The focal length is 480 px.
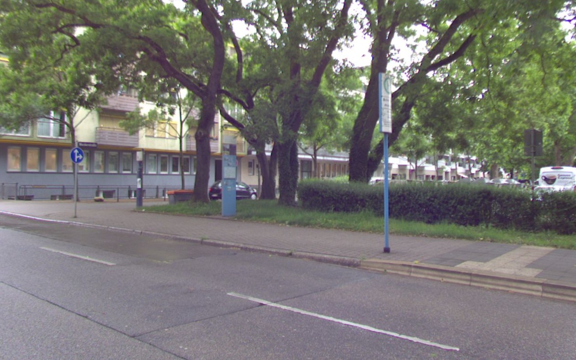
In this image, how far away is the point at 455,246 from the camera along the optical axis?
10061mm

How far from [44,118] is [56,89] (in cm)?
478

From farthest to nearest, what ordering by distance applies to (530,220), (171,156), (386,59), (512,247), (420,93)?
(171,156) → (420,93) → (386,59) → (530,220) → (512,247)

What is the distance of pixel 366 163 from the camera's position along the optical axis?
2183 centimetres

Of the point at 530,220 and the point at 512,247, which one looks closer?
the point at 512,247

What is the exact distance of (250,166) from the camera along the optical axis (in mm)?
58606

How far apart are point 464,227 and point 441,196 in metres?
1.89

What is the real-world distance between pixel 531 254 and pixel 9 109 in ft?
82.5

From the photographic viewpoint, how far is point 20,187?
33.8 metres

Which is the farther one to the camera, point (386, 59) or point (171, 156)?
point (171, 156)

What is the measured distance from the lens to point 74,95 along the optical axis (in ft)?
80.3

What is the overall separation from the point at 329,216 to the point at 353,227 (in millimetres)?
1649

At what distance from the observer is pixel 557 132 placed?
52.4 m

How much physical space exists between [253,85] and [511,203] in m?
13.2

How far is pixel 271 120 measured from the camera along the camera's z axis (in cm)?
1689

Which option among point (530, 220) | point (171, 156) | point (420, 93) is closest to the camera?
point (530, 220)

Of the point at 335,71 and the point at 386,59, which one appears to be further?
the point at 335,71

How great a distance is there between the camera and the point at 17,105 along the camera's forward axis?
23.3 metres

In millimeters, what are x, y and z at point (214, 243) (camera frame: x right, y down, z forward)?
(-1747, 1469, 11421)

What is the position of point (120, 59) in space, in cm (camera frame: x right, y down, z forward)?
(-768, -539, 2166)

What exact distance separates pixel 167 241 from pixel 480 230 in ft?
26.6

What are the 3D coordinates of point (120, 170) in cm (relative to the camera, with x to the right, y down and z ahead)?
(-1411, -81, 4016)

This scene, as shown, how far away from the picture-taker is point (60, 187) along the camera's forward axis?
36.1 meters
